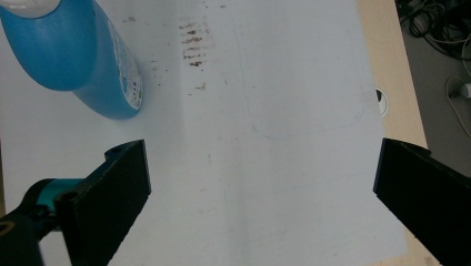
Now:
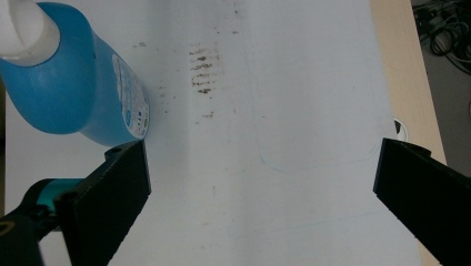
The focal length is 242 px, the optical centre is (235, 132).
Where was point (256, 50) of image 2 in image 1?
[244, 23]
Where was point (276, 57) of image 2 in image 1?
[263, 29]
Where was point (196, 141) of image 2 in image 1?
[189, 112]
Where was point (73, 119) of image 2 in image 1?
[77, 74]
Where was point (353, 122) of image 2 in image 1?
[338, 91]
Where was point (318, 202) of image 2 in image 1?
[307, 166]
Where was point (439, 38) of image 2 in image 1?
[417, 19]
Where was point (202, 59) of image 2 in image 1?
[192, 32]
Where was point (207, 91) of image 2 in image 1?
[198, 64]
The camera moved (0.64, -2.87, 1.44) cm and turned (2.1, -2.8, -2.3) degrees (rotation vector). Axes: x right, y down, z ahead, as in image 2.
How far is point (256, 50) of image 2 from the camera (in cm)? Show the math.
Match in image 1: (244, 23)
Lens distortion: small
Without the rotation = (244, 23) rotated by (-2.1, 2.8, 2.3) degrees = (260, 34)
Disparity in y = 34 - 50 = -16 px
Pixels from centre = 34 - 132 = -98 px
Depth = (focal length * move down - pixels from centre * move ahead) / disparity = (242 * (-2.87) - (-98) * 1.44) / (-16) = (-694.54 - (-141.12)) / (-16) = -553.42 / (-16) = 34.6 cm
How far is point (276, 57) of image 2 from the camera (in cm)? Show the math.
Match in image 1: (263, 29)
Lens distortion: small
Without the rotation = (263, 29) rotated by (-2.1, 2.8, 2.3) degrees = (278, 40)
Disparity in y = 40 - 57 = -17 px
Pixels from centre = 40 - 132 = -92 px
Depth = (focal length * move down - pixels from centre * move ahead) / disparity = (242 * (-2.87) - (-92) * 1.44) / (-17) = (-694.54 - (-132.48)) / (-17) = -562.06 / (-17) = 33.1 cm
